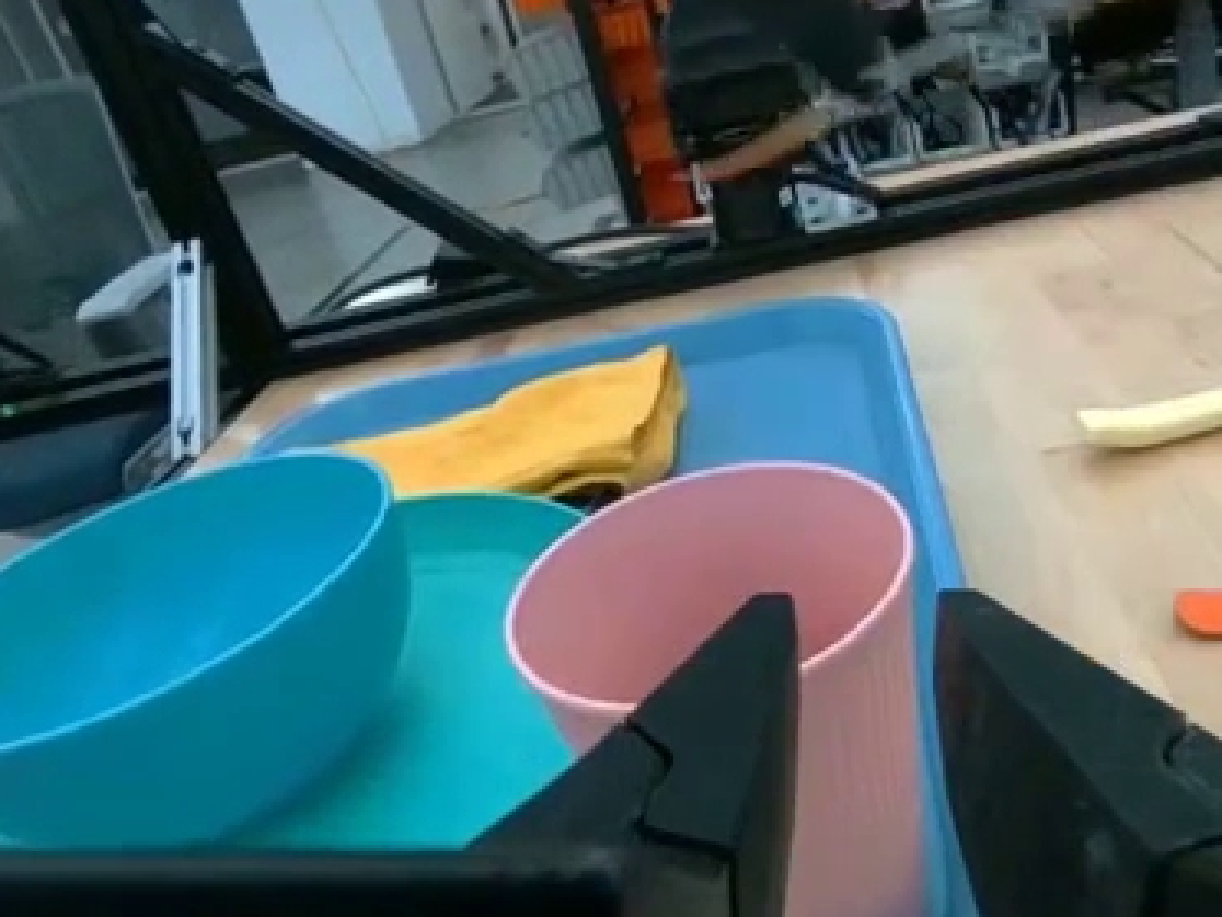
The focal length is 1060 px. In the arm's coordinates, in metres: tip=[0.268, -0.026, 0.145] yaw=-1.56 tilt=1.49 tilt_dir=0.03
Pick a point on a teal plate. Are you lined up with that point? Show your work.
Teal plate: at (464, 751)
Spot straight below the gripper: below the picture
Error right in the picture ≈ -0.133 m
Error up in the picture ≈ 0.166 m
Picture right, in the arm's axes = (cos(yaw), sin(yaw)) = (cos(-1.56), sin(-1.56)) = (0.011, -1.000)
Picture up, in the arm's axes = (-sin(yaw), cos(yaw)) = (1.000, 0.011)
Move = error right · picture right + error up · picture up = -0.133 · (0.011, -1.000) + 0.166 · (1.000, 0.011) = (0.165, 0.135) m
New position = tip + move = (0.268, -0.026) + (0.165, 0.135) = (0.433, 0.109) m
Length of the move = √(0.165² + 0.135²) = 0.213 m
Lined up (within 0.02 m)? 0.213 ≥ 0.02, so no
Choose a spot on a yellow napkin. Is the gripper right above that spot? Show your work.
Yellow napkin: at (579, 432)
Spot straight below the gripper: below the picture
Error right in the picture ≈ -0.114 m
Error up in the picture ≈ 0.337 m
Picture right, in the arm's axes = (cos(yaw), sin(yaw)) = (cos(-1.56), sin(-1.56)) = (0.011, -1.000)
Picture up, in the arm's axes = (-sin(yaw), cos(yaw)) = (1.000, 0.011)
Move = error right · picture right + error up · picture up = -0.114 · (0.011, -1.000) + 0.337 · (1.000, 0.011) = (0.336, 0.118) m
New position = tip + move = (0.268, -0.026) + (0.336, 0.118) = (0.604, 0.092) m
Length of the move = √(0.336² + 0.118²) = 0.356 m
Lined up (within 0.02 m)? 0.356 ≥ 0.02, so no
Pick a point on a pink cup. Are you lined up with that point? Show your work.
Pink cup: at (740, 530)
Spot straight below the gripper: below the picture
Error right in the picture ≈ -0.026 m
Error up in the picture ≈ 0.117 m
Picture right, in the arm's axes = (cos(yaw), sin(yaw)) = (cos(-1.56), sin(-1.56)) = (0.011, -1.000)
Picture up, in the arm's axes = (-sin(yaw), cos(yaw)) = (1.000, 0.011)
Move = error right · picture right + error up · picture up = -0.026 · (0.011, -1.000) + 0.117 · (1.000, 0.011) = (0.117, 0.027) m
New position = tip + move = (0.268, -0.026) + (0.117, 0.027) = (0.385, 0.001) m
Length of the move = √(0.117² + 0.027²) = 0.120 m
Lined up (within 0.02 m)? 0.120 ≥ 0.02, so no
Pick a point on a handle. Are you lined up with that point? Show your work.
Handle: at (1164, 422)
Spot straight below the gripper: below the picture
Error right in the picture ≈ 0.122 m
Error up in the picture ≈ 0.282 m
Picture right, in the arm's axes = (cos(yaw), sin(yaw)) = (cos(-1.56), sin(-1.56)) = (0.011, -1.000)
Picture up, in the arm's axes = (-sin(yaw), cos(yaw)) = (1.000, 0.011)
Move = error right · picture right + error up · picture up = 0.122 · (0.011, -1.000) + 0.282 · (1.000, 0.011) = (0.283, -0.119) m
New position = tip + move = (0.268, -0.026) + (0.283, -0.119) = (0.551, -0.145) m
Length of the move = √(0.283² + (-0.119)²) = 0.307 m
Lined up (within 0.02 m)? 0.307 ≥ 0.02, so no
